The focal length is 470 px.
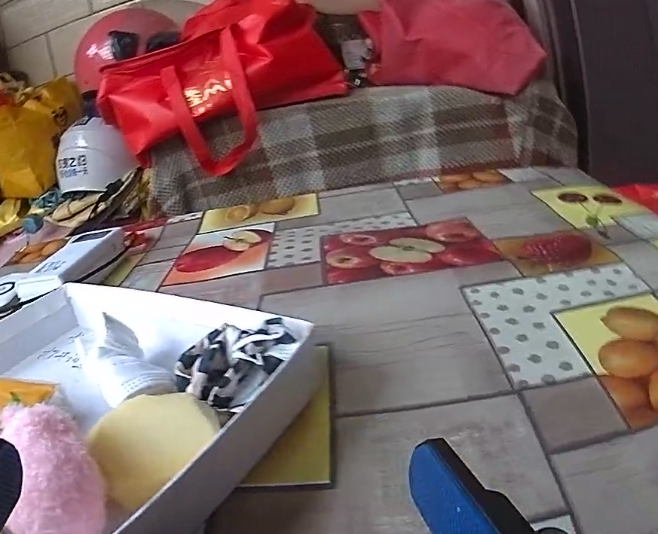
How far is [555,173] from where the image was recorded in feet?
1.947

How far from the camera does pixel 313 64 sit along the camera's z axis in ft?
2.359

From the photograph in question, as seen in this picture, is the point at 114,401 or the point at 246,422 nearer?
the point at 246,422

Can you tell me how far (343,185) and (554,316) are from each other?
1.670 ft

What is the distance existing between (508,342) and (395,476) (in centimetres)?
13.0

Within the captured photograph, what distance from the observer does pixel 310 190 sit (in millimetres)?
771

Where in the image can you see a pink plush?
(54, 490)

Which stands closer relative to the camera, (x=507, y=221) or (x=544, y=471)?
(x=544, y=471)

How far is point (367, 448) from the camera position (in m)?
0.219

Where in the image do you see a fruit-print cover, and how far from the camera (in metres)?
(483, 325), 0.307 metres

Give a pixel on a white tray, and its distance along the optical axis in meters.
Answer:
(264, 392), 0.205 meters

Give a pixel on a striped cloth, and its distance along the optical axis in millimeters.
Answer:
(230, 362), 247 millimeters

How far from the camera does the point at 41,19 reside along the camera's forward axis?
3.010 feet

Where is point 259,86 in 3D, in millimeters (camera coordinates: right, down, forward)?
(-97, -283, 687)

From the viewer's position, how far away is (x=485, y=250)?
411 millimetres

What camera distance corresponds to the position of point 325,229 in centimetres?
52.4

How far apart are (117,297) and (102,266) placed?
0.131m

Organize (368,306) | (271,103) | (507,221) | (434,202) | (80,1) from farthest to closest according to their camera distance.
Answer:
1. (80,1)
2. (271,103)
3. (434,202)
4. (507,221)
5. (368,306)

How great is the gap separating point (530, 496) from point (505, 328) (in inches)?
5.49

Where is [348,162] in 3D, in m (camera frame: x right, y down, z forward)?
(0.036, -0.170, 0.751)

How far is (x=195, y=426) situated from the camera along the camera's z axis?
0.201m
